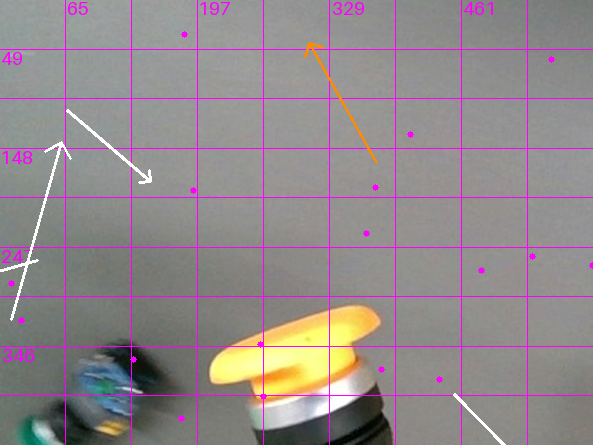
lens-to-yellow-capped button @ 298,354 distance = 13.3 centimetres
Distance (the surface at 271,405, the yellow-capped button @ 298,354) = 1.3 centimetres
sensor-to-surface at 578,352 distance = 33.8 centimetres
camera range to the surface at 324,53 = 35.9 centimetres
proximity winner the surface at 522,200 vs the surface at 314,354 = The surface at 314,354
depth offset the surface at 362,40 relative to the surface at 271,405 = 21.9 centimetres
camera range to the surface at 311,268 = 37.2 centimetres
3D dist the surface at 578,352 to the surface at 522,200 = 9.2 centimetres
